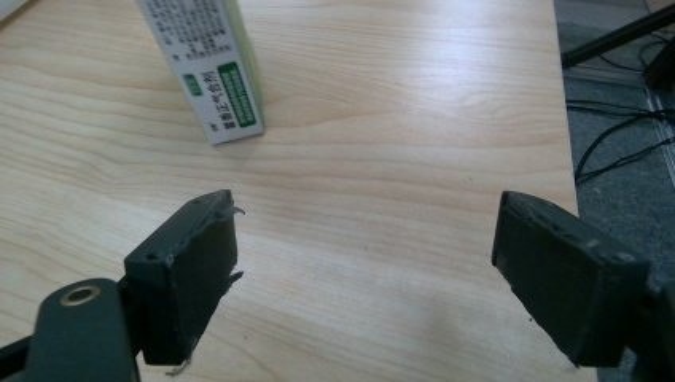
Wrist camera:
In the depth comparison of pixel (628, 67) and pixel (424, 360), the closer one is pixel (424, 360).
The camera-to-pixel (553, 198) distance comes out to 15.0 cm.
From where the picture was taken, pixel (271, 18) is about 23.4 cm away.
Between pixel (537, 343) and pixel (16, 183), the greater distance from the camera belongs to pixel (16, 183).
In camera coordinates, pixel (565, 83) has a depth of 107.6 cm.
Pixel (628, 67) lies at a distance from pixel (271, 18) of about 133.2 cm.
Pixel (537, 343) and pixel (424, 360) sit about 4.0 cm from each other.
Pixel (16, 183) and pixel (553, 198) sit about 24.5 cm from each other.
